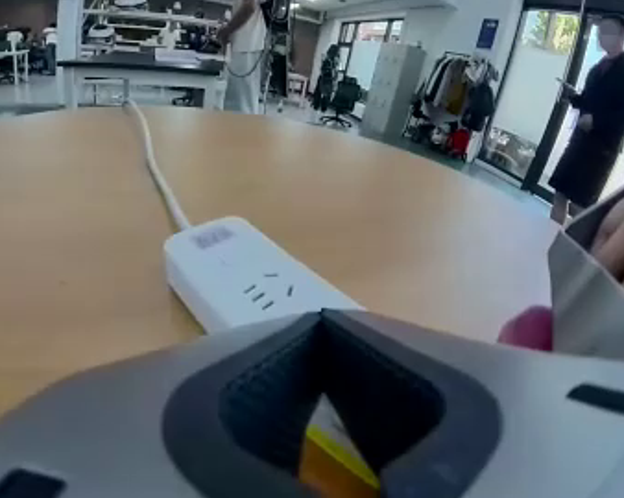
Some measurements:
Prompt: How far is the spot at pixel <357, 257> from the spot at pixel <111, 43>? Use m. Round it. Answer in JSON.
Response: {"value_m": 3.6}

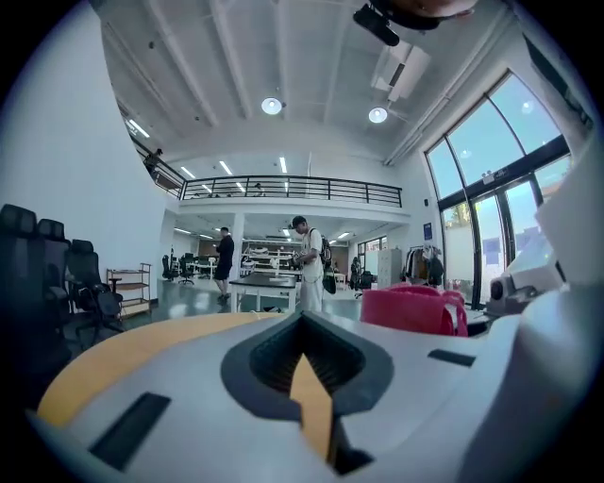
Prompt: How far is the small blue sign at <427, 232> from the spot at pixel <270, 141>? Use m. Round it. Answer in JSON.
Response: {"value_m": 5.4}

